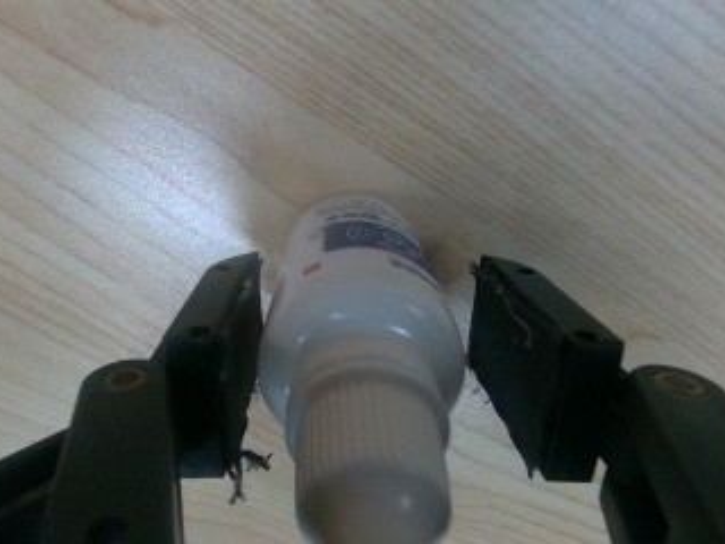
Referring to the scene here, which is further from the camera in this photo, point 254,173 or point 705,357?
point 705,357

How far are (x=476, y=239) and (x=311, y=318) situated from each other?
0.206 ft

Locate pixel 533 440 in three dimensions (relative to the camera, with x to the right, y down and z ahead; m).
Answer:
(0.026, 0.026, 0.079)

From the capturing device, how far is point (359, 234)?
7.9 centimetres

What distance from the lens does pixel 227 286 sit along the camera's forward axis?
0.266 feet

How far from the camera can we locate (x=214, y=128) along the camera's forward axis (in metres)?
0.105

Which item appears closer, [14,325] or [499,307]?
[499,307]

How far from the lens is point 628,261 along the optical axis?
4.83 inches

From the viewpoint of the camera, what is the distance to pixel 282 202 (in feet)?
0.369

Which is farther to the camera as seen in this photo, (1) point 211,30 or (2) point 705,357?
(2) point 705,357

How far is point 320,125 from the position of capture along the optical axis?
106 mm

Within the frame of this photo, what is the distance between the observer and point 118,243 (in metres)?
0.114

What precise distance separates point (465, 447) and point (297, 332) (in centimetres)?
9.5

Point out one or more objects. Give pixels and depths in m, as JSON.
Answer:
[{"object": "small white bottle", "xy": [363, 329], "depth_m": 0.066}]

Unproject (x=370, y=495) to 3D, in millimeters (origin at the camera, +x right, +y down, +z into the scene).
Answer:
(1, 23, 51)

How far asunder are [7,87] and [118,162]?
0.027m

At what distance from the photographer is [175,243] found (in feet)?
0.377
